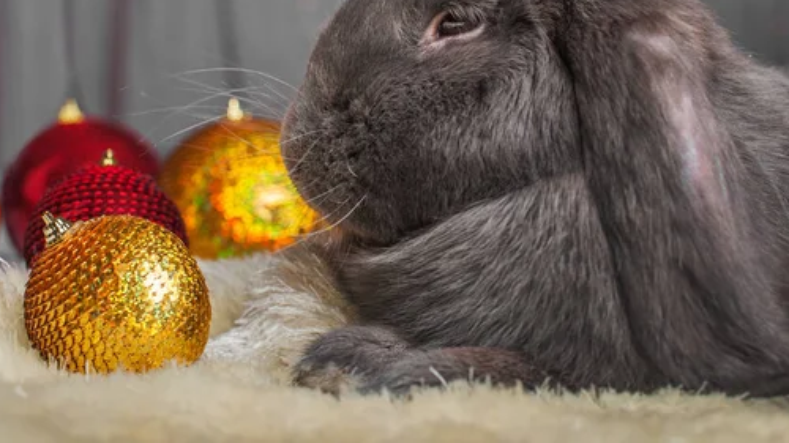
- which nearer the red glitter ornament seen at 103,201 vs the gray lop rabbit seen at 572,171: gray lop rabbit
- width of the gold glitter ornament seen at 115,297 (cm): 5.8
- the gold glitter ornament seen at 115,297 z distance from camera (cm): 51.1
